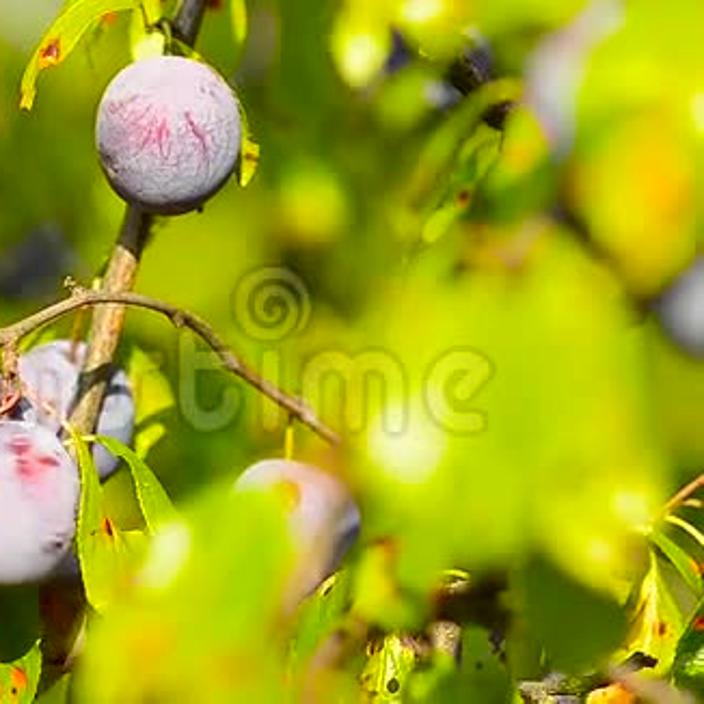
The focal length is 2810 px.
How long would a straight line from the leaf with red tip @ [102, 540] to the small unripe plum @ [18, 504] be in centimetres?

~2.0 cm

